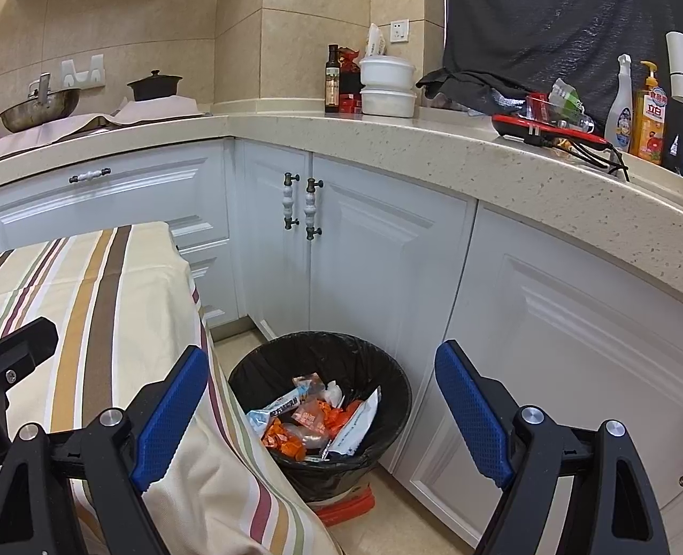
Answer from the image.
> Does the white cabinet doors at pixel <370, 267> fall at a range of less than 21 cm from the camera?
no
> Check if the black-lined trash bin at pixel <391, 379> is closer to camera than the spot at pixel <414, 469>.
yes
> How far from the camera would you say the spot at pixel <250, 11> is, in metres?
0.777 m
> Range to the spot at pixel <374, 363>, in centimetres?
53.5 cm
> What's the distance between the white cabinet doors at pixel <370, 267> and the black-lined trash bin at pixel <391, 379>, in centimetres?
18.2 cm
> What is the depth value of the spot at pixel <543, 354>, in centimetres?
31.3 cm
